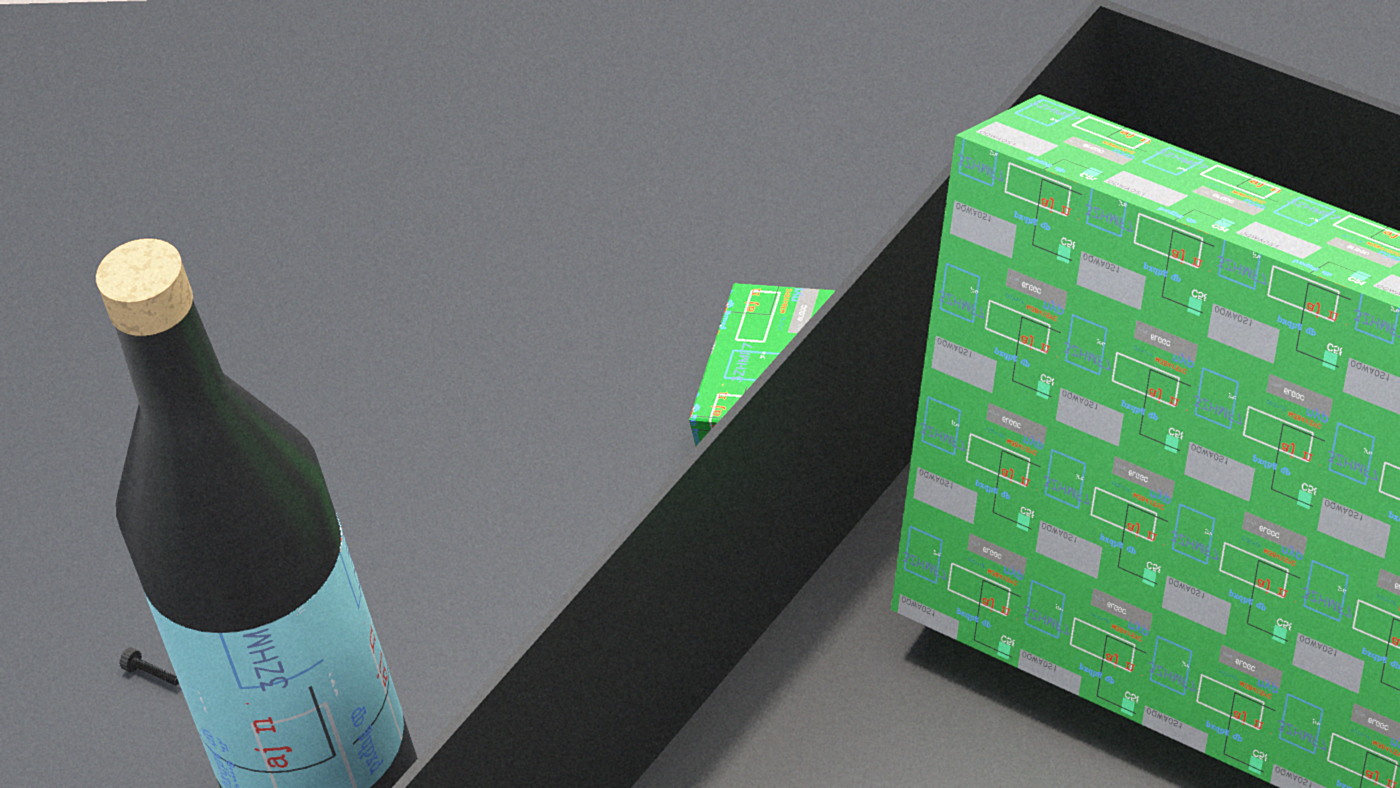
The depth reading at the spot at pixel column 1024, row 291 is 1.68 m.
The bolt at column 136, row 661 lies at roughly 1.84 m from the camera.
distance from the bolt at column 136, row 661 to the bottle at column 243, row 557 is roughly 0.23 m
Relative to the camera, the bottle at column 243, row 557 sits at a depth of 1.62 m.
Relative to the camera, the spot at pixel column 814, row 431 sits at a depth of 1.78 m.
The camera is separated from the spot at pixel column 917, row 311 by 1.81 m.
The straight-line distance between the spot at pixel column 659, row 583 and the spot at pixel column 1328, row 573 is 0.26 m.
